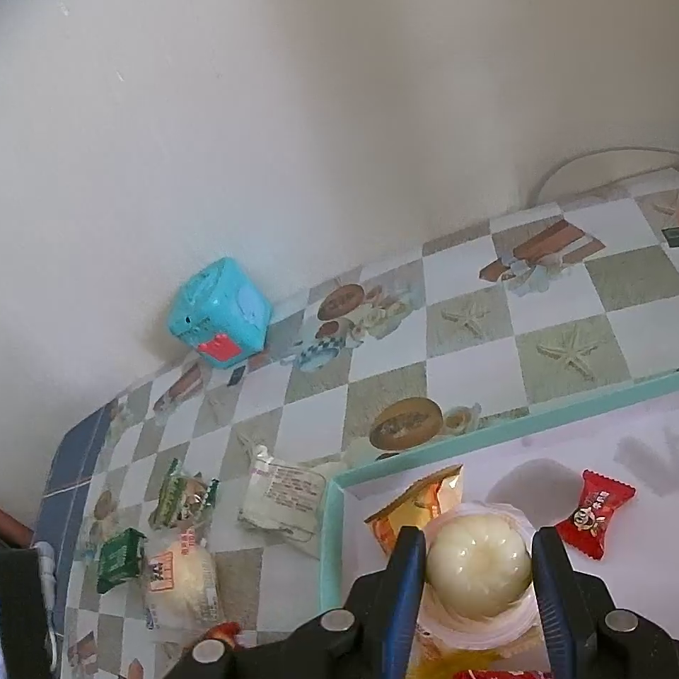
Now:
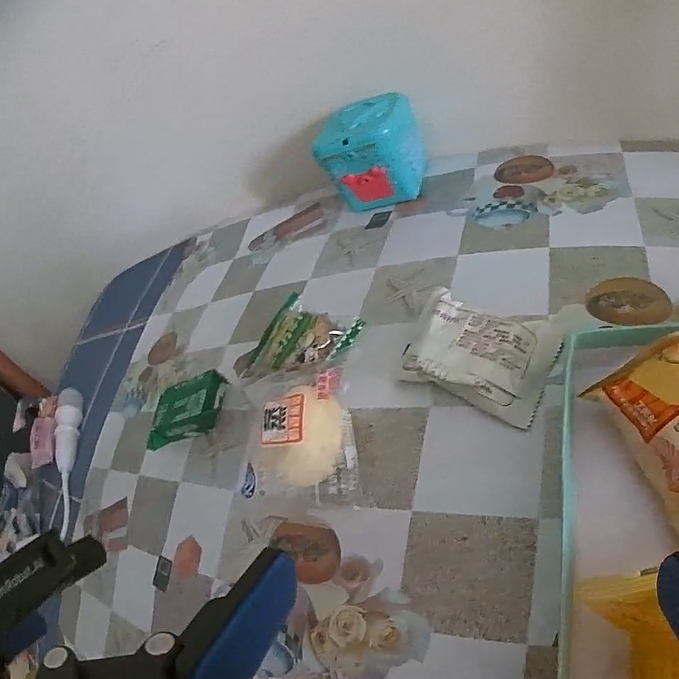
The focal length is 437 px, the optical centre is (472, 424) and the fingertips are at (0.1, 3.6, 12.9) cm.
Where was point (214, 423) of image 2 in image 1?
[139, 569]
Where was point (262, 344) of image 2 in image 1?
[159, 503]
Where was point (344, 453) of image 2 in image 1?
[206, 594]
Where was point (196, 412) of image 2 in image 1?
[122, 563]
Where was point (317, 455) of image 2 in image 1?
[185, 598]
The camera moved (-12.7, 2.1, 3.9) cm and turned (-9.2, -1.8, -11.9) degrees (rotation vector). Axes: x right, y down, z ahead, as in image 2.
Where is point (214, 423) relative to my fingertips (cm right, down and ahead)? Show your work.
In image 1: (139, 569)
Lens distortion: too large to triangulate
Depth by eye ≈ 28.5 cm
Right of the camera ≈ -19.3 cm
Down from the camera ≈ -0.1 cm
Offset = (right, down, depth) − fingertips = (-19.3, -0.1, 28.5) − (0.1, 3.6, 12.9) = (-19.4, -3.7, 15.6) cm
Between the fingers? no
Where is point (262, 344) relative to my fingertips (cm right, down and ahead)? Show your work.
In image 1: (159, 503)
Lens distortion: too large to triangulate
Depth by eye ≈ 29.8 cm
Right of the camera ≈ -15.8 cm
Down from the camera ≈ -6.0 cm
Offset = (right, down, depth) − fingertips = (-15.8, -6.0, 29.8) − (0.1, 3.6, 12.9) = (-15.9, -9.6, 16.9) cm
Between the fingers? no
